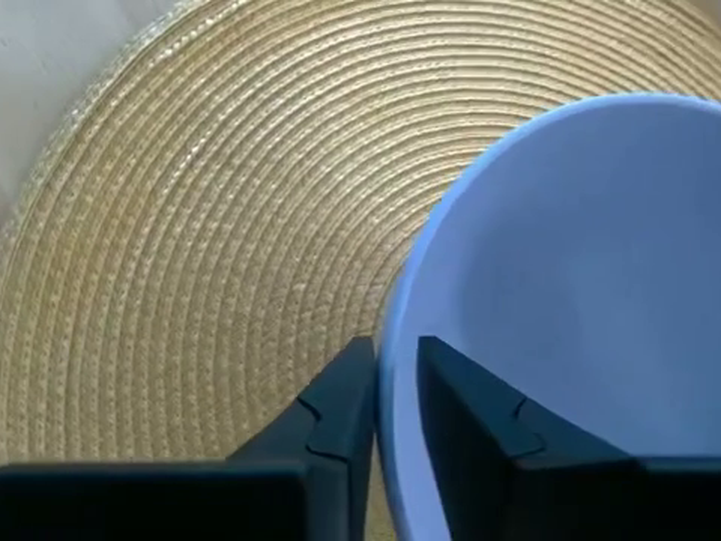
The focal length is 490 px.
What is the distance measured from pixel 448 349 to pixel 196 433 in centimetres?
9.6

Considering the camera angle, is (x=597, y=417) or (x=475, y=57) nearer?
(x=597, y=417)

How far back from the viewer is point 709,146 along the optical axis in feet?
0.401

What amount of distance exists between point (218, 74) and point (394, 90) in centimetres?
6.5

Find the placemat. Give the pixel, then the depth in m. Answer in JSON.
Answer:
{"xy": [165, 257], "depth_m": 0.161}

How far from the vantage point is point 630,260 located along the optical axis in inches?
5.84

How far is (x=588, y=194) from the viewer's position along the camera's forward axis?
0.129 metres

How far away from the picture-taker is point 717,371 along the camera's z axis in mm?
151

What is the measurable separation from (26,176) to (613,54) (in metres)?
0.230

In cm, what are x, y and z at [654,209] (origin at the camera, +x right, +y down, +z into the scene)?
(8.2, -1.7, 13.7)

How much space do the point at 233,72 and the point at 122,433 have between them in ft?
0.418

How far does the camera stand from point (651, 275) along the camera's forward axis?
15.0 cm

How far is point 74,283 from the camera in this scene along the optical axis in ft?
0.507

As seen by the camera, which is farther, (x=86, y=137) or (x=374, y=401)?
(x=86, y=137)

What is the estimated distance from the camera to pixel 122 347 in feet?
0.504

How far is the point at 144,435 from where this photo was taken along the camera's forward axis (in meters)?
0.150

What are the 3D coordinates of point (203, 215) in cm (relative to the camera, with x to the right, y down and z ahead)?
(-5.3, -1.9, 16.4)

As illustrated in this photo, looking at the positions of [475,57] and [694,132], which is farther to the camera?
[475,57]
